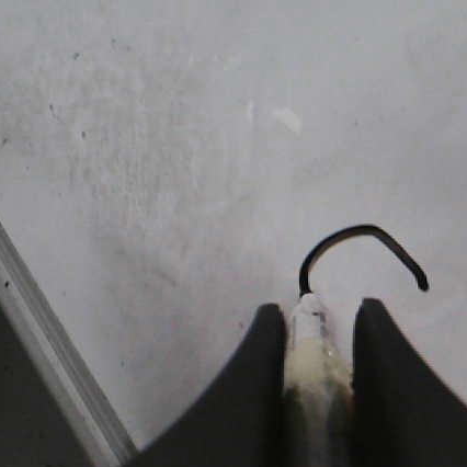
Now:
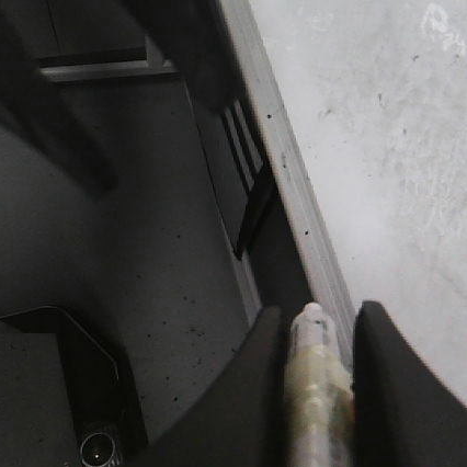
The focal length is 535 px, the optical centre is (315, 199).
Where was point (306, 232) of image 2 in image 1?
[6, 284]
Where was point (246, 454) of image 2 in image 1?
on the gripper
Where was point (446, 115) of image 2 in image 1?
[119, 103]
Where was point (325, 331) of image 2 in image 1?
moved
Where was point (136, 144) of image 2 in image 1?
out of view
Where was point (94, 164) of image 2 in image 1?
moved
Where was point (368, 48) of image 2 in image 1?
[29, 62]
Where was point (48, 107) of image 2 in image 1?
moved
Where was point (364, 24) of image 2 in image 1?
[20, 39]
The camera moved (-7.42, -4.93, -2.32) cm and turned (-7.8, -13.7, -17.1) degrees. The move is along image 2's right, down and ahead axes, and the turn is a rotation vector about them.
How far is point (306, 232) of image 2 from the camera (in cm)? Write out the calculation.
In image 1: (6, 284)
Lens distortion: small
Without the rotation = (6, 284) rotated by (7.8, 13.7, 17.1) degrees = (158, 139)
Shift in x = 158 − 306 = -148 px
Pixels from centre = 158 − 315 = -157 px
Depth = (focal length × move right − pixels from centre × move ahead) / shift = (535 × (-7.42) − (-157) × (-2.32)) / (-148) = (-3969.7 − 364.24) / (-148) = -4333.94 / (-148) = 29.3 cm
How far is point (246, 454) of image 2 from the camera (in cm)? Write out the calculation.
In image 1: it moves with the camera, so can't triangulate
Depth ≈ 6.4 cm
